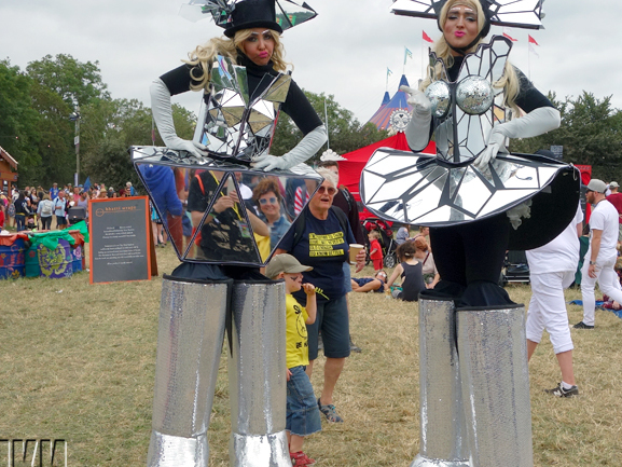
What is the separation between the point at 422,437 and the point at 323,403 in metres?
2.36

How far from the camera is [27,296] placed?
12.1 metres

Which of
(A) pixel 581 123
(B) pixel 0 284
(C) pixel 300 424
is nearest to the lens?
(C) pixel 300 424

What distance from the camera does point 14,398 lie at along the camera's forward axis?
18.9 ft

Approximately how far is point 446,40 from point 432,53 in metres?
0.08

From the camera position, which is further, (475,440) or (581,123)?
(581,123)

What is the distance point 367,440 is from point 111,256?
378 inches

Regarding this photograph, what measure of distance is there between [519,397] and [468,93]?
3.75 feet

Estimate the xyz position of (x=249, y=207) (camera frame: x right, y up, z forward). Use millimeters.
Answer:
(-262, 110, 3054)

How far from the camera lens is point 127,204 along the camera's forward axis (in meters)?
13.3

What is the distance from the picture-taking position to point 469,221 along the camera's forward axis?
2382 millimetres

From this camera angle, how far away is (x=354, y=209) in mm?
6182

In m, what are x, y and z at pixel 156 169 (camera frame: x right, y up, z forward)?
(-0.63, 0.26, 2.96)

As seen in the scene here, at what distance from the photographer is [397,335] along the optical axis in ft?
27.0

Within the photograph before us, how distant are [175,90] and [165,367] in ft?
4.00

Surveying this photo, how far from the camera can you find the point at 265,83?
10.5 ft

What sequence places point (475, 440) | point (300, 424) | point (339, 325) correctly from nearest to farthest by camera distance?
point (475, 440) < point (300, 424) < point (339, 325)

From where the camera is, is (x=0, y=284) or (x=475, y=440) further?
(x=0, y=284)

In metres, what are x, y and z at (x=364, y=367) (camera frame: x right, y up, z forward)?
(0.51, -1.27, 6.72)

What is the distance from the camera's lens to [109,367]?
6898 millimetres

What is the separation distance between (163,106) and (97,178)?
4783cm

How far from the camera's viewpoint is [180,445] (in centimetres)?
285

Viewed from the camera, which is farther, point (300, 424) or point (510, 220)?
point (300, 424)
